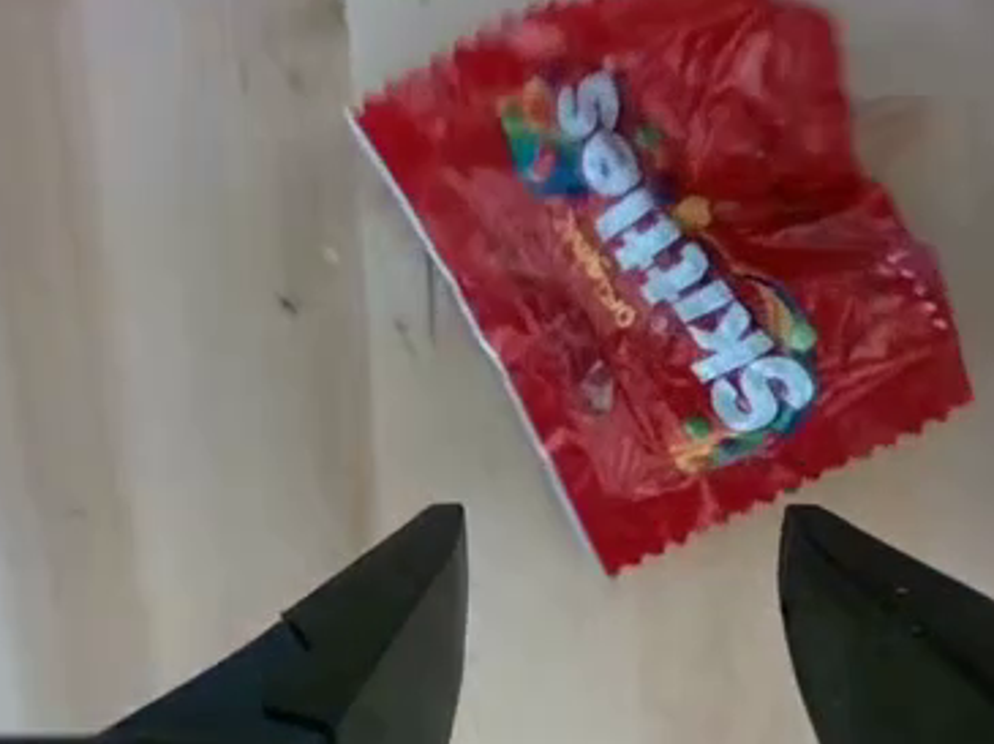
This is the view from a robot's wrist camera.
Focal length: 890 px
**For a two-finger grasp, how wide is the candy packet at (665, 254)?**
6.2 centimeters.

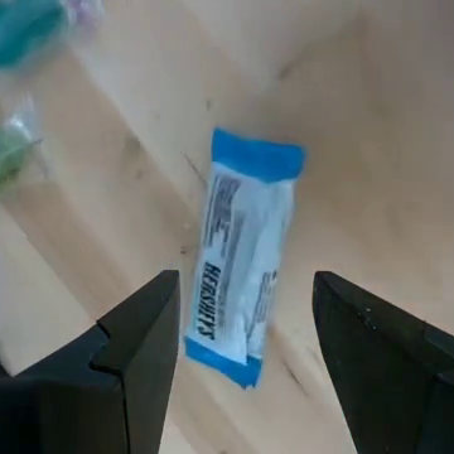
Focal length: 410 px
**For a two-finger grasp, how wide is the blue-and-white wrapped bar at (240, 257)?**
2.9 centimeters.

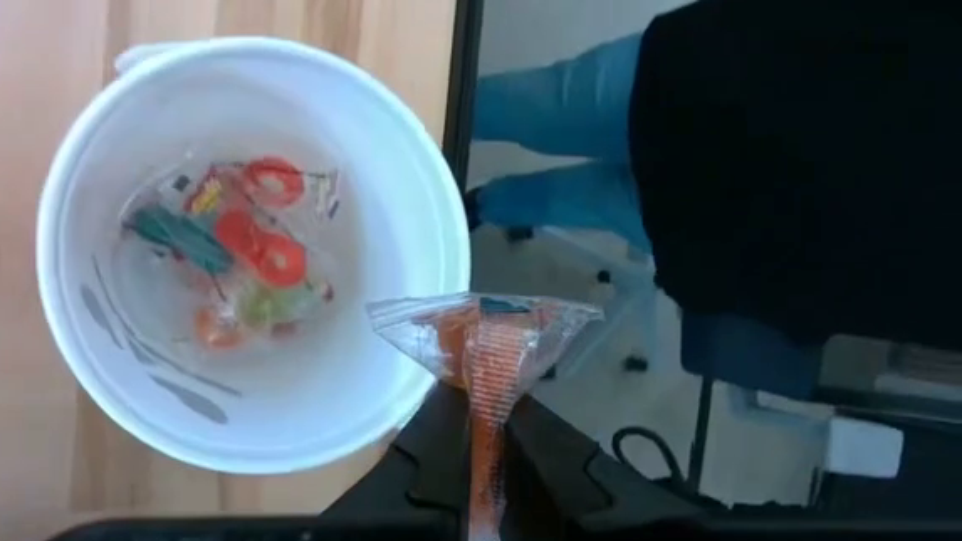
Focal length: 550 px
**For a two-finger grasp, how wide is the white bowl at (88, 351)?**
14.3 centimeters.

